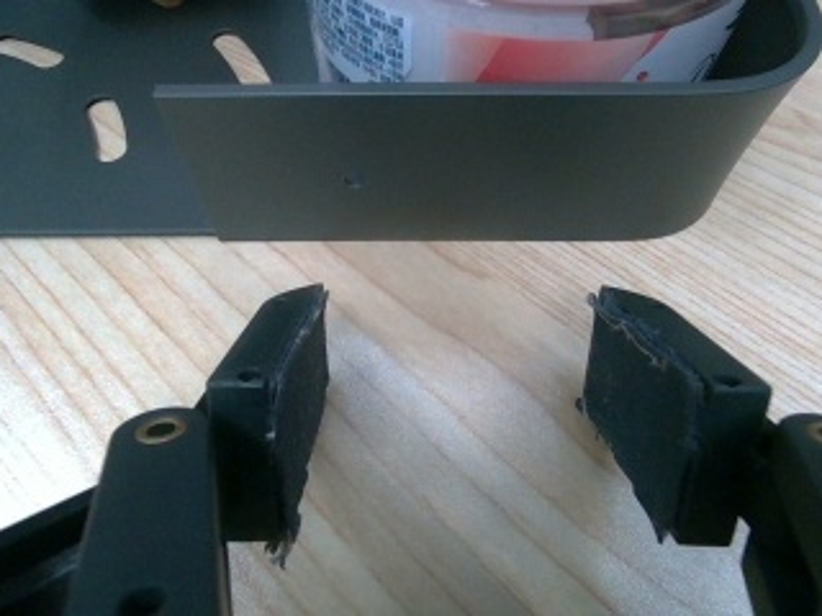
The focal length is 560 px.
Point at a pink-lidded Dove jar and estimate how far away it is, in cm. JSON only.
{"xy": [553, 42], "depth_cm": 8.8}
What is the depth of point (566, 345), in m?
0.114
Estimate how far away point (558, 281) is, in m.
0.122
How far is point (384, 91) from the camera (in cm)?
9.3
